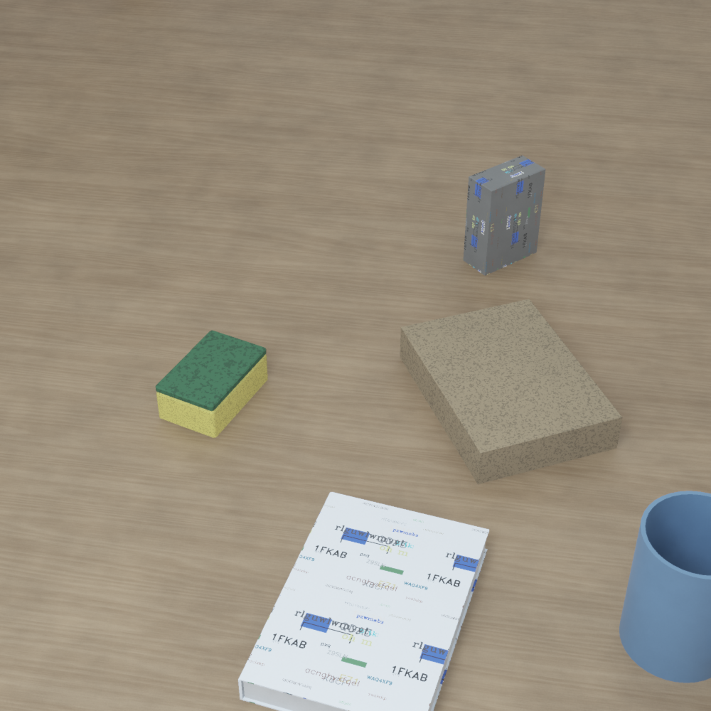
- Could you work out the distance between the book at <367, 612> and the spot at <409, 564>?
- 2.1 inches
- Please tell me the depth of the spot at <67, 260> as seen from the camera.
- 47.7 inches
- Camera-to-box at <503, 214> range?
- 45.7 inches
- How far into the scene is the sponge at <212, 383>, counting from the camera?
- 39.8 inches
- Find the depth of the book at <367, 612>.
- 33.3 inches
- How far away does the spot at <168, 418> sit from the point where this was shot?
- 40.3 inches
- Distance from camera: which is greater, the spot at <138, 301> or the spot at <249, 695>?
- The spot at <138, 301>
